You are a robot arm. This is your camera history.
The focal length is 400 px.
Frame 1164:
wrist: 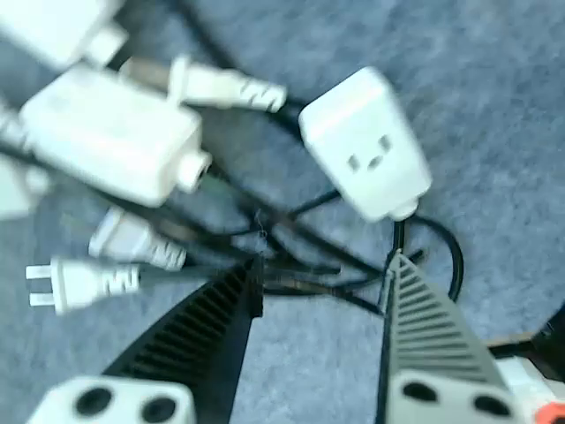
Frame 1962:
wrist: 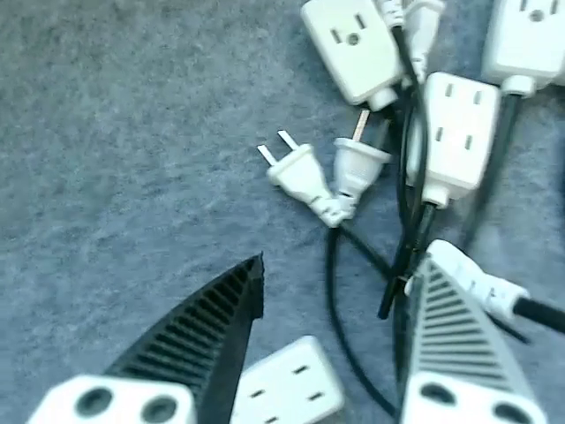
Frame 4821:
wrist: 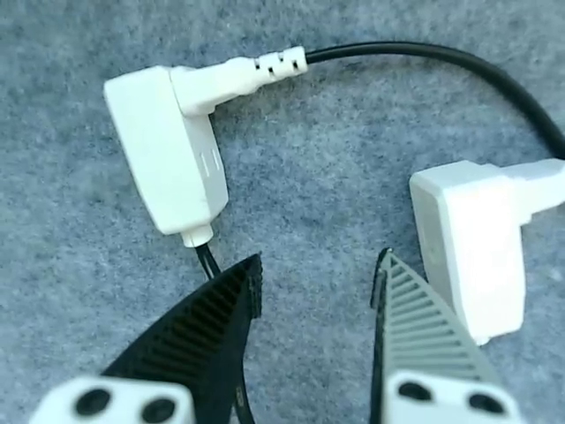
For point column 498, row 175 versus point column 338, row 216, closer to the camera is point column 498, row 175.
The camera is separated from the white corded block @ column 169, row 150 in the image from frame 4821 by 11.7 cm.
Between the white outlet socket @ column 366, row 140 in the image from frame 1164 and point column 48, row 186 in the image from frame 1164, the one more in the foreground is the white outlet socket @ column 366, row 140 in the image from frame 1164.
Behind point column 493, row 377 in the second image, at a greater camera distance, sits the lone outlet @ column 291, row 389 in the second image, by 8.5 cm.
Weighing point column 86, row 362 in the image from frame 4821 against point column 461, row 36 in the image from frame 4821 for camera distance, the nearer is point column 461, row 36 in the image from frame 4821.
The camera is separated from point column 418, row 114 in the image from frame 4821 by 12.9 cm.
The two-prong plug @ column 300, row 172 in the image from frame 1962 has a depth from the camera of 18.1 cm.
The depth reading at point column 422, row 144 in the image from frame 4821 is 13.1 cm.
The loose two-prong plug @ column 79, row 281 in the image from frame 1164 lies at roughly 17.8 cm from the camera.
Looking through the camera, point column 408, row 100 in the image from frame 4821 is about 12.8 cm away.
